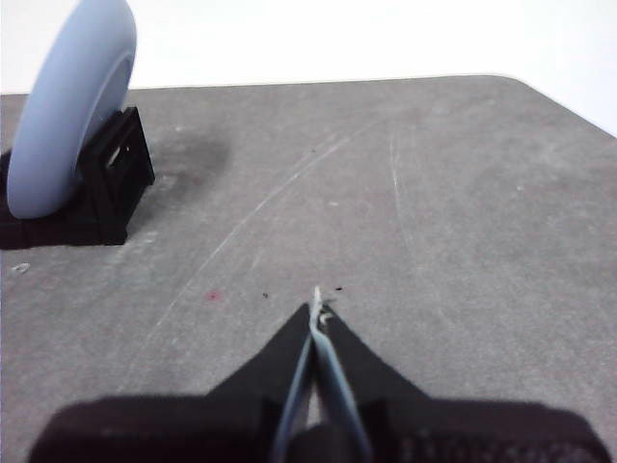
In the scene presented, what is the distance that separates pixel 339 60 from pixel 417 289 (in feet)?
1.72

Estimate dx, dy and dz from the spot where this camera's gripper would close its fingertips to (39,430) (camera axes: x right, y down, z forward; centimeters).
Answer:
(-14.3, 7.8, 9.1)

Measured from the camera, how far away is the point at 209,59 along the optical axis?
0.70 metres

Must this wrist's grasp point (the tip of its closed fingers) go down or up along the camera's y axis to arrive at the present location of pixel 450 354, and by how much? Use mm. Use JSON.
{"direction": "down", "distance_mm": 50}

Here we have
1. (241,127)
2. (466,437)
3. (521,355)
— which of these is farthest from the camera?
(241,127)

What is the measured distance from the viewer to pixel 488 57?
0.74 meters

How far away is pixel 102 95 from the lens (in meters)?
0.32

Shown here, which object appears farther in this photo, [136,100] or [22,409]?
[136,100]

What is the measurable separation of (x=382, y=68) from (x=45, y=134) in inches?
22.92

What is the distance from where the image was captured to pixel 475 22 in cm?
70.6

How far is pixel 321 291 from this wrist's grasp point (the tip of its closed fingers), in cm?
18.0

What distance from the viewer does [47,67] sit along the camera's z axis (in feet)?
0.87

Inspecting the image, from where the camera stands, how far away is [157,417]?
0.05 m

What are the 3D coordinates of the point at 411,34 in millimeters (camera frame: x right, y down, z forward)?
(154, -318, 709)

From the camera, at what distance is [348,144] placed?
52.9cm

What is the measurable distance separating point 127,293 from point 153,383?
8.6cm

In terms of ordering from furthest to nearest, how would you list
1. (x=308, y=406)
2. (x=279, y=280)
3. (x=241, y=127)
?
(x=241, y=127)
(x=279, y=280)
(x=308, y=406)

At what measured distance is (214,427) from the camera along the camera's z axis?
0.05 metres

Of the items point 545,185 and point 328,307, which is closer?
point 328,307

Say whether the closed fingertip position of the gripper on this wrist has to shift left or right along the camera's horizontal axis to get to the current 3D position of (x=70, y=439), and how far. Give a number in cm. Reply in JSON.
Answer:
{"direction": "left", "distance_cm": 2.9}

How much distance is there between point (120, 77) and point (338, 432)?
13.80 inches

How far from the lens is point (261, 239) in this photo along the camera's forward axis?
36.6cm

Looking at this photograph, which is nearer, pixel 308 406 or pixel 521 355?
pixel 308 406

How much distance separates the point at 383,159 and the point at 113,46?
0.952 feet

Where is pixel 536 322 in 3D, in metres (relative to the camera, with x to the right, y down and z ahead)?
(0.144, 0.061, 0.286)

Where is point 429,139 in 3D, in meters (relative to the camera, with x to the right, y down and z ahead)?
(0.140, -0.112, 0.537)

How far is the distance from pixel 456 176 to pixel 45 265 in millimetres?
385
